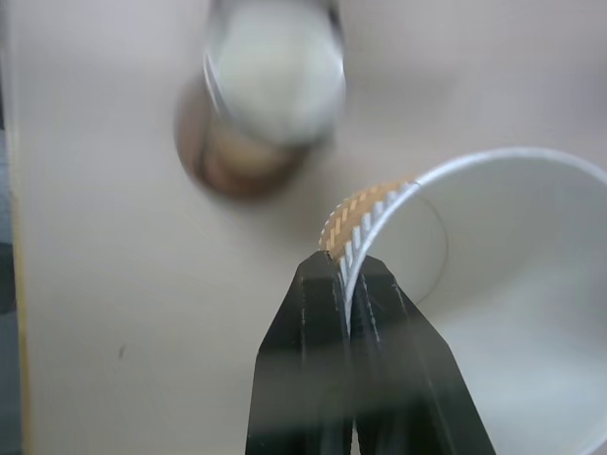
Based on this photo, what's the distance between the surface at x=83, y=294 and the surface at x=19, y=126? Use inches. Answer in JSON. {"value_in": 4.6}
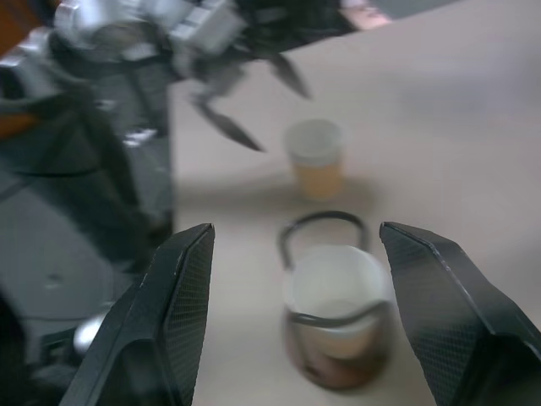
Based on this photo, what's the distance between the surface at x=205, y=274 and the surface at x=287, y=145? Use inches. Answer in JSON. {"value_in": 12.1}
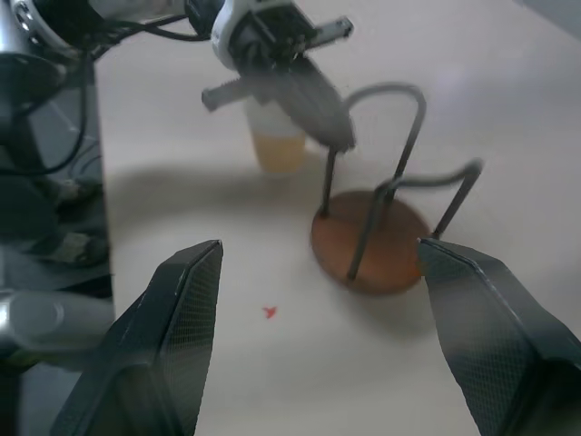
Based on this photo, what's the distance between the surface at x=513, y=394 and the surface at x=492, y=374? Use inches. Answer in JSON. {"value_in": 0.2}
